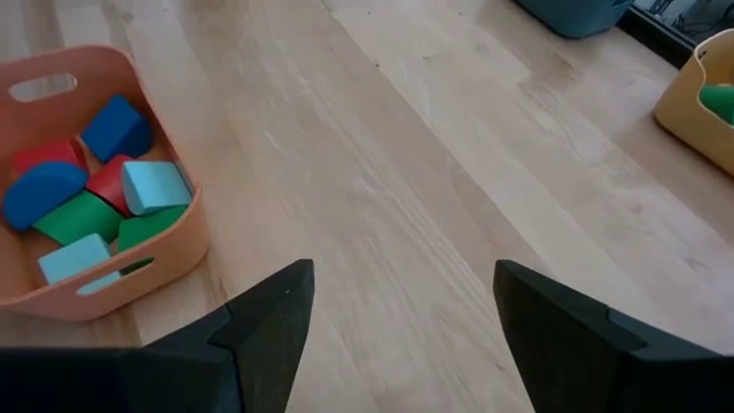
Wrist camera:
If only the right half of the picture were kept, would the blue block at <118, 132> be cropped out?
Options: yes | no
yes
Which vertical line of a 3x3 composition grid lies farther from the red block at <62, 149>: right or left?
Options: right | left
right
